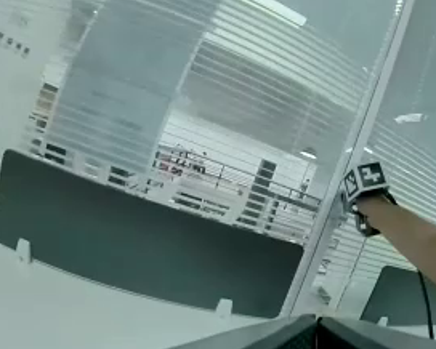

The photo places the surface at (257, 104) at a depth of 59.1 centimeters.
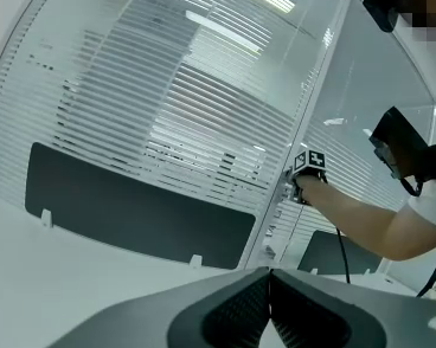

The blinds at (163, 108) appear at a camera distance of 55.1 centimeters.
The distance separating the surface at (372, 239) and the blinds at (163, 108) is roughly 64.4 centimeters.
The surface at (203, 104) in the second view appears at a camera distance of 57.1 centimeters.
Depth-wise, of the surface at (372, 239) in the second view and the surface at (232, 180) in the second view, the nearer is the surface at (372, 239) in the second view.
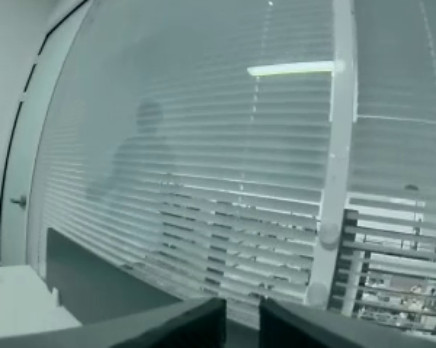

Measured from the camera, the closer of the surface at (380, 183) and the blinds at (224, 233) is the surface at (380, 183).
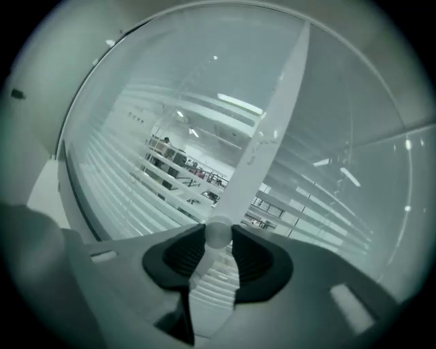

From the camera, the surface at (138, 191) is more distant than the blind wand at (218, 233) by 4.6 centimeters.
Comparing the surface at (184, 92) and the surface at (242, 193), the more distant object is the surface at (184, 92).
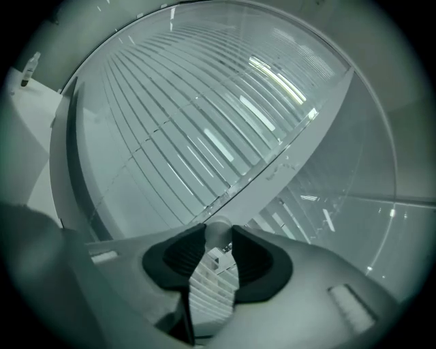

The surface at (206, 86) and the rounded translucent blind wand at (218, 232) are 21.8 centimeters apart.
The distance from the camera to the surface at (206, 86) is 14.4 centimeters.
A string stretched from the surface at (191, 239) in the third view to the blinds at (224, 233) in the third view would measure 7.2 centimeters.
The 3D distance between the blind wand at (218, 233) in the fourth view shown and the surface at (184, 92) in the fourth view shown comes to 22.5 centimeters.
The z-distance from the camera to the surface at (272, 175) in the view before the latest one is 12.9 centimeters.
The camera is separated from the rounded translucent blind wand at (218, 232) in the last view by 10.2 centimeters.
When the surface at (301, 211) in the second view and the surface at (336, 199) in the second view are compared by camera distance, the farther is the surface at (301, 211) in the second view.
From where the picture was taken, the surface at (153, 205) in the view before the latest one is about 14.4 centimeters away.
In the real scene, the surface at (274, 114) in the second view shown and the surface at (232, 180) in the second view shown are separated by 28.4 centimeters, point to point.
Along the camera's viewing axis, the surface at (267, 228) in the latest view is 13.3 centimeters out.
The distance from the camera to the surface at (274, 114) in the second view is 61.2 centimeters.
